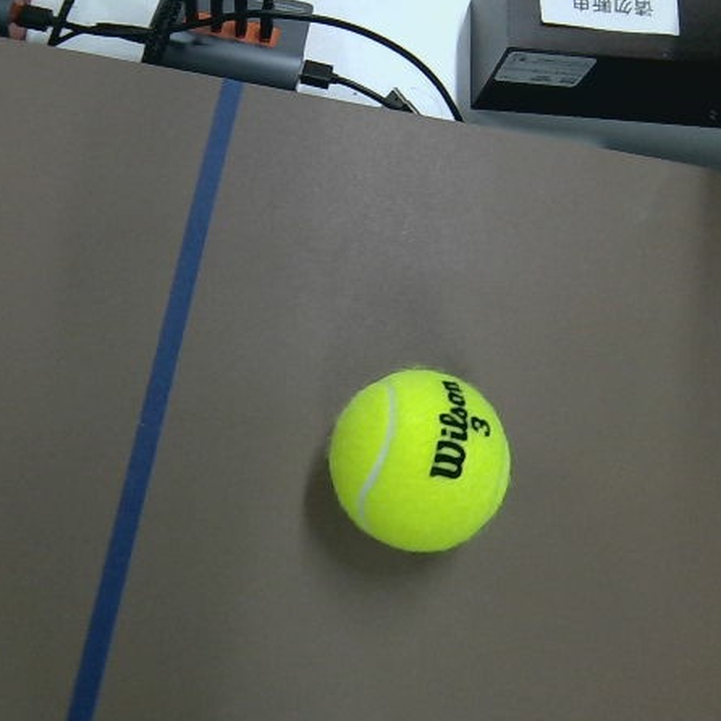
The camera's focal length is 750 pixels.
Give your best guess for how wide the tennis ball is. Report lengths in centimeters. 6.6
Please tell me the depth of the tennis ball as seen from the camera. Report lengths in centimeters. 26.3
